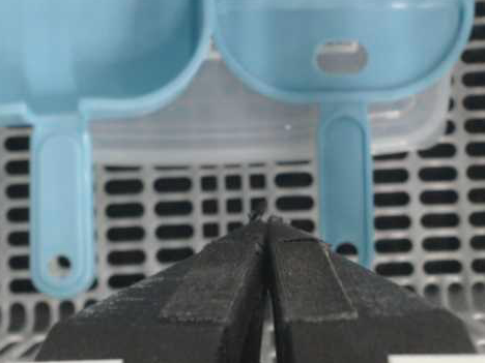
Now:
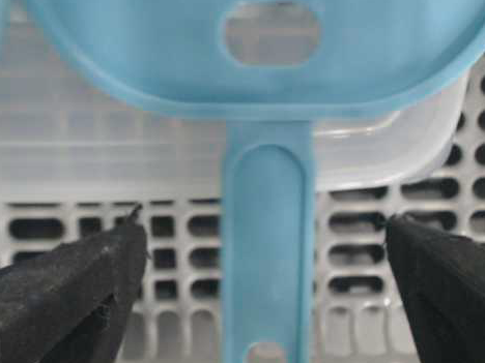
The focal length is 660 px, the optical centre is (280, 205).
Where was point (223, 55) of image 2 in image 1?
[315, 68]
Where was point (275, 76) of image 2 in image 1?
[344, 78]
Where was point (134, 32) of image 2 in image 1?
[267, 59]
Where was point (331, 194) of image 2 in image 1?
[371, 204]
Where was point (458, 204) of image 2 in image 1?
[459, 206]
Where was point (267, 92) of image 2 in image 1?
[340, 87]
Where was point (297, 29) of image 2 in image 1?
[355, 54]
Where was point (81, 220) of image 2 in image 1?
[200, 228]
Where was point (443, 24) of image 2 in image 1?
[432, 47]
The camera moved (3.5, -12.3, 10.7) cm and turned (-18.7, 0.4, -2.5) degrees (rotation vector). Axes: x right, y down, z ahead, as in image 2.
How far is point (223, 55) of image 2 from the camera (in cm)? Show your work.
Same point in image 1: (315, 68)
Lens distortion: small
Corrected for the turn = (315, 68) rotated by (18.7, -0.4, 2.5) degrees = (327, -181)
Disparity in y = -181 - 55 = -236 px
Pixels from centre = -181 - 205 = -386 px
Depth = (focal length * move down - pixels from centre * move ahead) / disparity = (660 * (-12.3) - (-386) * 10.7) / (-236) = (-8118 - (-4130.2)) / (-236) = -3987.8 / (-236) = 16.9 cm
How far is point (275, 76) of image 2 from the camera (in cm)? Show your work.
Same point in image 1: (344, 78)
Lens distortion: small
Corrected for the turn = (344, 78) rotated by (18.7, -0.4, 2.5) degrees = (359, -166)
Disparity in y = -166 - 76 = -242 px
Pixels from centre = -166 - 205 = -371 px
Depth = (focal length * move down - pixels from centre * move ahead) / disparity = (660 * (-12.3) - (-371) * 10.7) / (-242) = (-8118 - (-3969.7)) / (-242) = -4148.3 / (-242) = 17.1 cm
